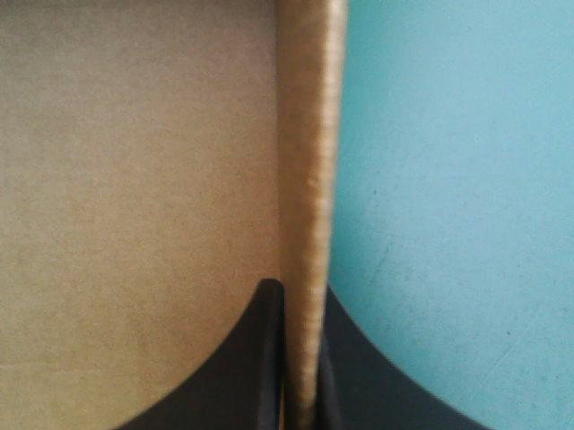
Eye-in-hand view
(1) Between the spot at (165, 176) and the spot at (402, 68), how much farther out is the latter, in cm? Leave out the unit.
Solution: 14
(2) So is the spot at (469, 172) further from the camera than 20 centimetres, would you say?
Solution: Yes
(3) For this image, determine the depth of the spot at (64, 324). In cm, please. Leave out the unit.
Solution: 19
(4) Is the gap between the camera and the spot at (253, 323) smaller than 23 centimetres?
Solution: Yes
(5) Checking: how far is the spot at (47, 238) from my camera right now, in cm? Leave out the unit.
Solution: 18
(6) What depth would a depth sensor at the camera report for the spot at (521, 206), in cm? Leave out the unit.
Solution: 27
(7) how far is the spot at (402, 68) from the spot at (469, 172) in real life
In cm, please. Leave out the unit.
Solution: 9
